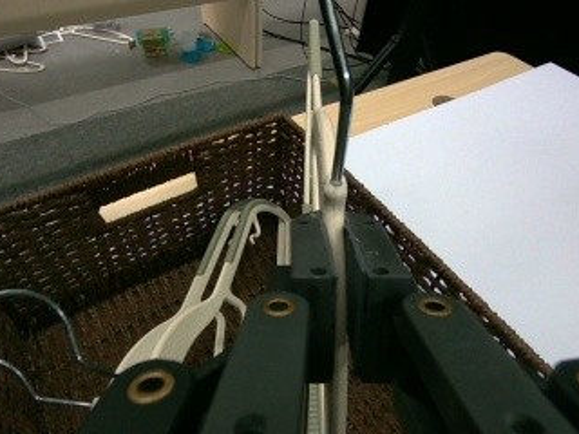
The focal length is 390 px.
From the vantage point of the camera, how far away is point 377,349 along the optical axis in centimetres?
8.1

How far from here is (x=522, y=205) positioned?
1.425 ft

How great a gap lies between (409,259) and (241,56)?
6.163 feet

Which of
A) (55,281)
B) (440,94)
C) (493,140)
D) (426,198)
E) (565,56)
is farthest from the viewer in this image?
(565,56)

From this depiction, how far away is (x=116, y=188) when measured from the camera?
0.29 meters

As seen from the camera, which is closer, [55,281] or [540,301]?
[55,281]

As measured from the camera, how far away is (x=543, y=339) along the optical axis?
0.33 meters

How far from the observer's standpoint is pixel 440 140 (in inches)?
20.05

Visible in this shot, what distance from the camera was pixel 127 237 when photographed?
32.9cm

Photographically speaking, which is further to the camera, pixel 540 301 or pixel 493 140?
pixel 493 140

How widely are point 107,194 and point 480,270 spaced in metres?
0.34

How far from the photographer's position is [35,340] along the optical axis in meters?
0.32

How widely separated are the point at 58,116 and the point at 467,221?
5.661 feet

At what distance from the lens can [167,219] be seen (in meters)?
0.34

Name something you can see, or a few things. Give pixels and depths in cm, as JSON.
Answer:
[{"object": "brown wicker basket", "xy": [44, 239], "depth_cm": 28.7}]

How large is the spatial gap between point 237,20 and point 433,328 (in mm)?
1956

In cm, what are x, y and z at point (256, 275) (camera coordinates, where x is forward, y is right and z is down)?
(36.2, -3.0, 5.4)

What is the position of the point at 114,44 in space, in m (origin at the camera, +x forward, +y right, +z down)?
(2.045, -0.902, -0.894)
